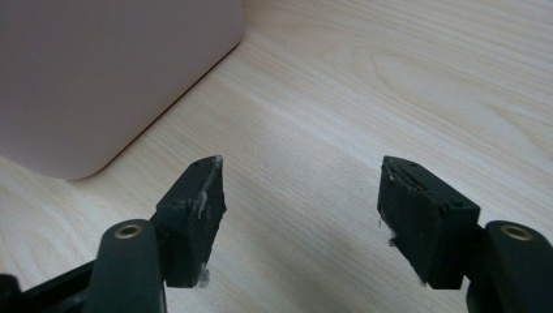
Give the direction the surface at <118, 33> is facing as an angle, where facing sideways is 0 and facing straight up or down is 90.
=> ~1°
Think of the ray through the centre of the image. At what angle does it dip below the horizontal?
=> ~62°
